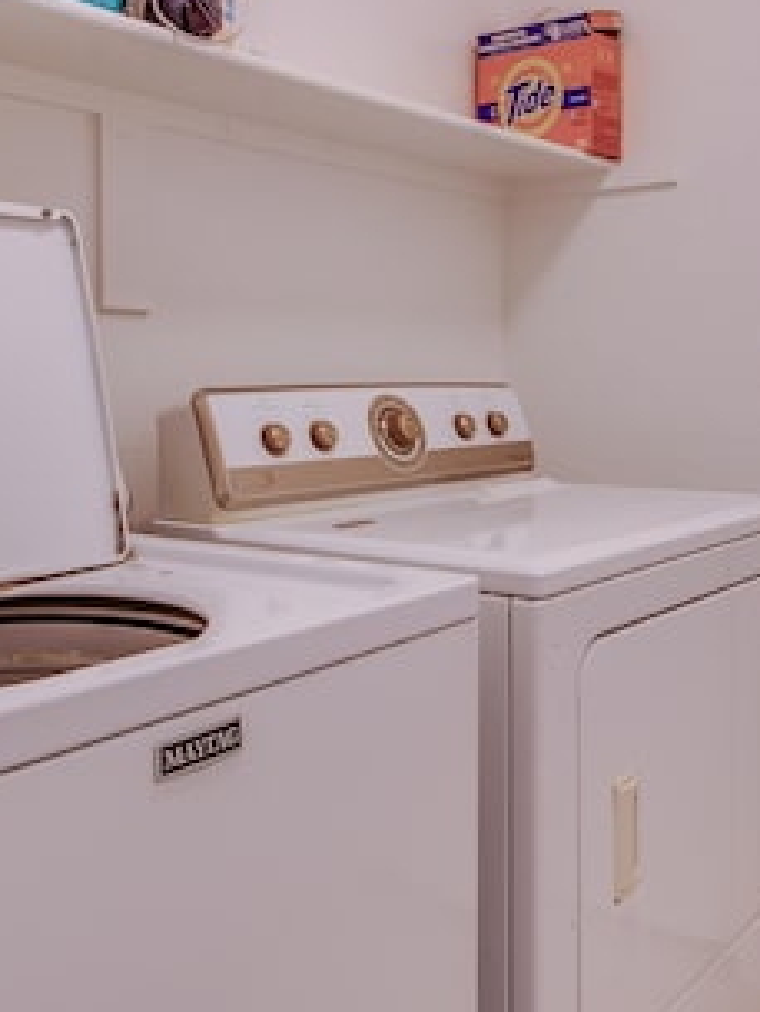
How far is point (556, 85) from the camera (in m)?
2.203
